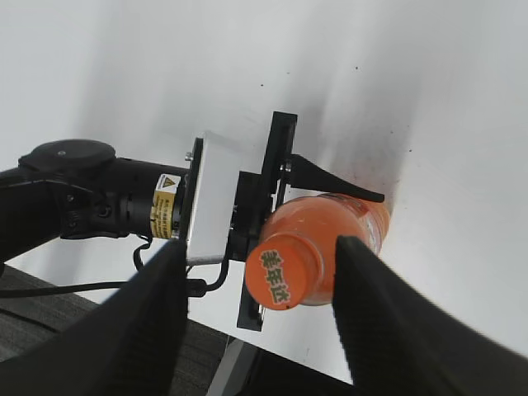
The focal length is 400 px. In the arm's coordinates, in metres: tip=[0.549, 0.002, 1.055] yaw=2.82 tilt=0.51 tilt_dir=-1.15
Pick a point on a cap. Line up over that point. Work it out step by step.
Cap: at (276, 276)
Going straight down, the gripper lands at: (302, 237)
Offset right in the image ≈ -0.008 m
Offset up in the image ≈ -0.014 m
Image right, in the arm's axes = (cos(yaw), sin(yaw)) = (cos(2.82), sin(2.82)) = (-0.949, 0.316)
Image up, in the arm's axes = (-sin(yaw), cos(yaw)) = (-0.316, -0.949)
Move = offset right × image right + offset up × image up = -0.008 × (-0.949, 0.316) + (-0.014) × (-0.316, -0.949) = (0.012, 0.011) m
Target = tip + move = (0.549, 0.002) + (0.012, 0.011) = (0.561, 0.013) m
Length of the move = √(0.012² + 0.011²) = 0.016 m
Lined up to begin with (within 0.02 m)? 0.016 < 0.02, so yes
